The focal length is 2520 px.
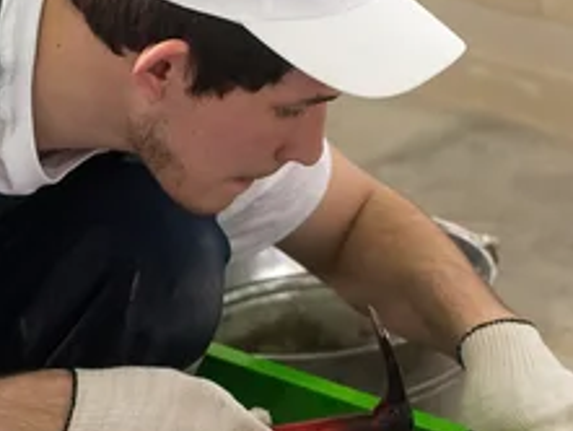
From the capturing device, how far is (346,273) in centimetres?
276

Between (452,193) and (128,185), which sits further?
(452,193)

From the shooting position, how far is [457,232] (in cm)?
298

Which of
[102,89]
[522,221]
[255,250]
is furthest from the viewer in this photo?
[522,221]

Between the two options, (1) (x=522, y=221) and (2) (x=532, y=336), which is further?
(1) (x=522, y=221)

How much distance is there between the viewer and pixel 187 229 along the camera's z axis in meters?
2.62

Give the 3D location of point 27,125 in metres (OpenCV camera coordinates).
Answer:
(-0.24, -0.08, 2.36)

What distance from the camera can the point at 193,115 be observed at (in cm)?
230

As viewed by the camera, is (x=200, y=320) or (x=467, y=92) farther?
(x=467, y=92)

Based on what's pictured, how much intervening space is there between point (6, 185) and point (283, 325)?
80cm

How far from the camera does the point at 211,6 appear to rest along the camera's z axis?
2237 mm

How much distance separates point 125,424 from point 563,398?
46 centimetres

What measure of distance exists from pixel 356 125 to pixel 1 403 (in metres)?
2.39

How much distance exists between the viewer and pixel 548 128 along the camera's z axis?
4.55 m

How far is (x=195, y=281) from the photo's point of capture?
261 cm

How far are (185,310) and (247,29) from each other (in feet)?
1.50

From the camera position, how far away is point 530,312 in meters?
3.86

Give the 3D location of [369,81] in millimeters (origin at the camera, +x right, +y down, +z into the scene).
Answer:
(74, -118, 2232)

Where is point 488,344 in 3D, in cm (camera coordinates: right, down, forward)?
(21, 13, 261)

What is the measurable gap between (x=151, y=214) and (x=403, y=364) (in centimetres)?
48

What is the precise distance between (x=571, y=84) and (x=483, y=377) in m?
1.96

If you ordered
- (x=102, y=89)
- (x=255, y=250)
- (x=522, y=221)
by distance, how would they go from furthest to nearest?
(x=522, y=221)
(x=255, y=250)
(x=102, y=89)

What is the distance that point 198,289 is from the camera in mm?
2615
